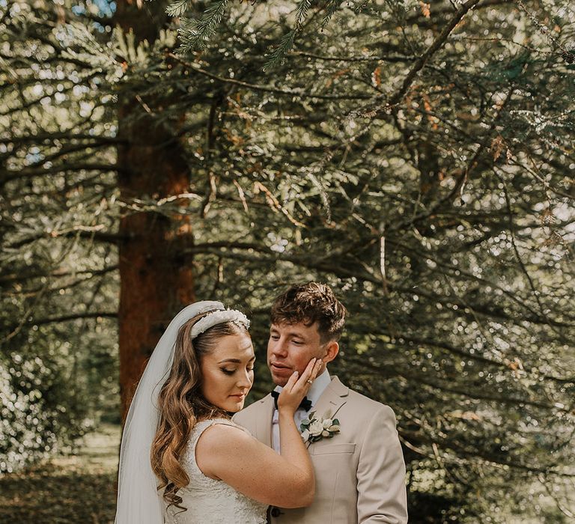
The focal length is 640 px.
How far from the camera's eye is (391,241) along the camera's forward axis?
4555mm

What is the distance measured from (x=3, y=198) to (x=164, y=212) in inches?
80.2

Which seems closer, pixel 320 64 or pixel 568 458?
pixel 320 64

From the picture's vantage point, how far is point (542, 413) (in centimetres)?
510

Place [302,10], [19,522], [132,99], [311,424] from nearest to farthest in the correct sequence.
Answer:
[302,10] → [311,424] → [132,99] → [19,522]

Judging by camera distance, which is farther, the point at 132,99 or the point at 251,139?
the point at 132,99

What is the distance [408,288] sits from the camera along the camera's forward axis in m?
4.45

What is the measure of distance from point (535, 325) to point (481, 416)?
1.18 meters

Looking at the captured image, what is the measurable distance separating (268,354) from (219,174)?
180 cm

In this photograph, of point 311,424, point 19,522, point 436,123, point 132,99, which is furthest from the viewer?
point 19,522

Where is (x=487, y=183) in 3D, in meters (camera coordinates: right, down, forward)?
(1.54, -0.61, 4.89)

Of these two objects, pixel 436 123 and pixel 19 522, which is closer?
pixel 436 123

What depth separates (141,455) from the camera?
2.74m

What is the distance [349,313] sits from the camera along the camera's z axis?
14.3 ft

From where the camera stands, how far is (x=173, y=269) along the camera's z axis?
18.1ft

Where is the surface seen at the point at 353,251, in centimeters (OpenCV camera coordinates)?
(47, -8, 457)

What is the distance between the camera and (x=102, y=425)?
1730cm

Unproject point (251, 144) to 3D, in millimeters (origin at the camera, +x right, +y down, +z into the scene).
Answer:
(-227, -748, 4078)

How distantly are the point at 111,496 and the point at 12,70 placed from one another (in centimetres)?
704

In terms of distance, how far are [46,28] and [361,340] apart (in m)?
3.85

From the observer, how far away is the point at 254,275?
18.5 ft

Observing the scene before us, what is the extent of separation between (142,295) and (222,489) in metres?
3.14

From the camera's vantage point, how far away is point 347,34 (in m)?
4.16
